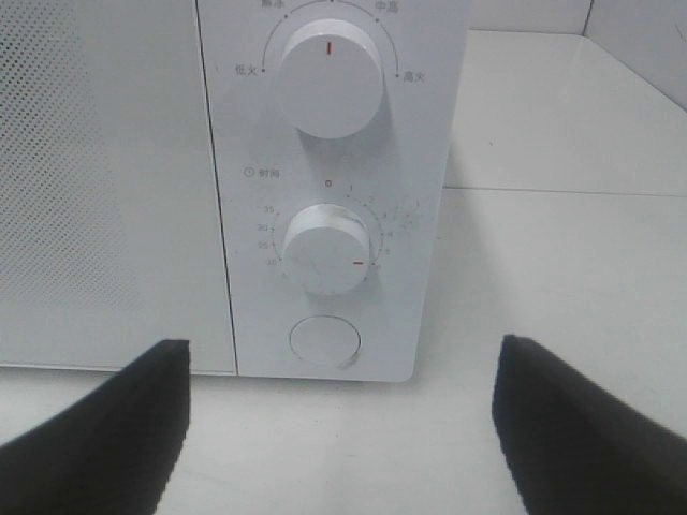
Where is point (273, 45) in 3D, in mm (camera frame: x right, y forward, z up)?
(-25, 188, 67)

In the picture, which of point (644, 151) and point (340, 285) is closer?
point (340, 285)

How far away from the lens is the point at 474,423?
286mm

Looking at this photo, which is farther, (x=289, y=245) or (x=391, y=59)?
(x=289, y=245)

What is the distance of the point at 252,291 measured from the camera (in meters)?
0.250

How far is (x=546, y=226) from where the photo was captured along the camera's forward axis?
1.477 ft

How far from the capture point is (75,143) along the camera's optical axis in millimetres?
212

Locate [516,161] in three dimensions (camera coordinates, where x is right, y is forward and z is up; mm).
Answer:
(176, 547, 77)

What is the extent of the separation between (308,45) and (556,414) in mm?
131

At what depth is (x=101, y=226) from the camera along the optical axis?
0.234 meters

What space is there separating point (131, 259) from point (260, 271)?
0.058 meters

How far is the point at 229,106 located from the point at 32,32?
0.231 ft

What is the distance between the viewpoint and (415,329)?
0.263m

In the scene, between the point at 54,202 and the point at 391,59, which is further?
the point at 54,202

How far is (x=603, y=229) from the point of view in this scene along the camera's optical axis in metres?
0.453

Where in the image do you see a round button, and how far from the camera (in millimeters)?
(324, 341), 267 millimeters

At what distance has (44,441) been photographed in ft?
0.250
